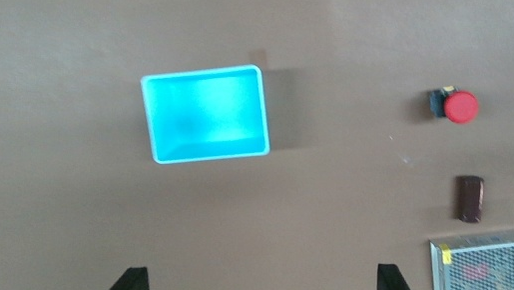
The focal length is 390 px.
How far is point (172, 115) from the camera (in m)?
0.535
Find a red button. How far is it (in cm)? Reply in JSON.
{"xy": [460, 106], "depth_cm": 45.4}
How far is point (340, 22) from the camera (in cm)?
51.5
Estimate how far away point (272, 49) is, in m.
0.524
